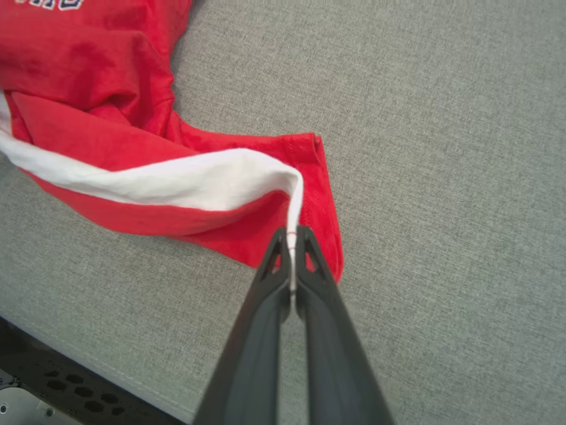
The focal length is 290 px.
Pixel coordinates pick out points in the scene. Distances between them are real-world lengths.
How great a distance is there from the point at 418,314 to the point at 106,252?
0.170m

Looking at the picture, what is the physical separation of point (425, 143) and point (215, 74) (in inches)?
5.10

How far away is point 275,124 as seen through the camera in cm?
16.7

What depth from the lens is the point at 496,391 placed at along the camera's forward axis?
140 millimetres

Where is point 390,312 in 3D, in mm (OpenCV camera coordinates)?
(54, 51, 147)

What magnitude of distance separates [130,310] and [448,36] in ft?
0.818

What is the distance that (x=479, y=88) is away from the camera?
0.169 meters

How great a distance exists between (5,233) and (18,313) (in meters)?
0.048

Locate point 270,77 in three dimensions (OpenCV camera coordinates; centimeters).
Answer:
(-0.7, -8.1, 17.3)

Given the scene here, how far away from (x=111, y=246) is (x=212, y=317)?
0.070 metres

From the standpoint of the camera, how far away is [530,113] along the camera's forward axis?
0.165 metres

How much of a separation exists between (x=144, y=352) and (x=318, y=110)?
0.165 m

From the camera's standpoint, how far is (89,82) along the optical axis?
0.495ft

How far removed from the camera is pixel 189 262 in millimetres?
157

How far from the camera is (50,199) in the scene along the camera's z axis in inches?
6.60

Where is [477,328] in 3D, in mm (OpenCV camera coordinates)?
(98, 58, 144)

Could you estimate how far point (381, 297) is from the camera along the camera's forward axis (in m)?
0.149

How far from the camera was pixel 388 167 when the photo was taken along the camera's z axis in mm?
160
